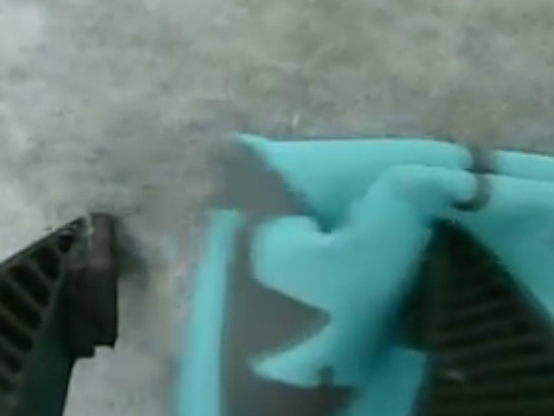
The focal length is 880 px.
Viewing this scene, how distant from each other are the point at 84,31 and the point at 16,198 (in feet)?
0.080

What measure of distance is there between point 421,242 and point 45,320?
0.158 feet

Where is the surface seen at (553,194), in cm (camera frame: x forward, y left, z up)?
(11.7, -3.4, 0.2)

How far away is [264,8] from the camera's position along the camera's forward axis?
0.111 m

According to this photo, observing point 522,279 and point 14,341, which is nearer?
point 14,341

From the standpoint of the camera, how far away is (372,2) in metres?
0.114

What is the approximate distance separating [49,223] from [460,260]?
0.173 ft

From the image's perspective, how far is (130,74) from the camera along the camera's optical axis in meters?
0.111

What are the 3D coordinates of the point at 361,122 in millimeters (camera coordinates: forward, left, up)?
(119, -11, 11)

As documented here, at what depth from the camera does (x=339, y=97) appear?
0.118m

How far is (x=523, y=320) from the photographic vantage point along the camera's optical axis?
106mm

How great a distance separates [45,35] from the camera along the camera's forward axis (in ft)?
0.353

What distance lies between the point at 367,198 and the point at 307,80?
17 millimetres

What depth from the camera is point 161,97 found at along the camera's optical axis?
0.372 feet

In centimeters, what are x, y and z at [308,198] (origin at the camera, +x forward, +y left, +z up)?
(11.2, -0.4, 0.1)

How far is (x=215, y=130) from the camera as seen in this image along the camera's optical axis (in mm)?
116

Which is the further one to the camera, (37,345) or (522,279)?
(522,279)

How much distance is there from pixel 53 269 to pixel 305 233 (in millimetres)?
32

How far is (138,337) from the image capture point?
12.6cm

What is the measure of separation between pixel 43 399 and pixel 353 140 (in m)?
0.050
